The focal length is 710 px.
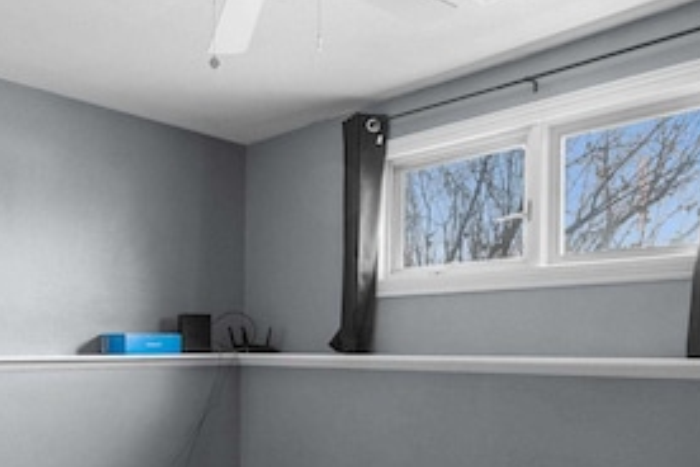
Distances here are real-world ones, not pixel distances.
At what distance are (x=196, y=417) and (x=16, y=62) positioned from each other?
1.77 metres

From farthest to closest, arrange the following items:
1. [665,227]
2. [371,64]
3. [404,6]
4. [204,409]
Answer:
[204,409] → [371,64] → [665,227] → [404,6]

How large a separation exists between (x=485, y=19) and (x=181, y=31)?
1059 mm

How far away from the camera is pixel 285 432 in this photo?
11.2 feet

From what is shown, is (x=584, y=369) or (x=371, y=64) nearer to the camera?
(x=584, y=369)

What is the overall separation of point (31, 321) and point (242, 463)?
131 centimetres

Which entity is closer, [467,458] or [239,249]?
[467,458]

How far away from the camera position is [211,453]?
3.53 m

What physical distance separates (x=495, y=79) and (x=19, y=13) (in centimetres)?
176

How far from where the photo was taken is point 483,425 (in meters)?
2.65

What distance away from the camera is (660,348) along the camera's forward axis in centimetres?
235

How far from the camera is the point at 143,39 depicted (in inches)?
107

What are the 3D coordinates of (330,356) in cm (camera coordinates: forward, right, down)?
(317, -9, 57)

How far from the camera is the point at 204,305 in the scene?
3.75m

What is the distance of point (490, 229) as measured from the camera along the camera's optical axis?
305 cm

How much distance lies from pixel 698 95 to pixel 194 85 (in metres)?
1.95

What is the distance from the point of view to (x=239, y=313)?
391cm

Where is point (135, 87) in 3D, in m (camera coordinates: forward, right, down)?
(3.21, -0.93, -0.61)

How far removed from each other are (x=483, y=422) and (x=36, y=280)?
199cm

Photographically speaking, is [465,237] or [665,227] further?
[465,237]

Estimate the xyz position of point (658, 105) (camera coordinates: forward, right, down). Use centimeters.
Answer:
(259, 106, -42)

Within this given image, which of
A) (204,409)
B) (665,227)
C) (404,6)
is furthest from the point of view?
(204,409)

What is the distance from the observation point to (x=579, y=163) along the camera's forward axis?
9.25ft
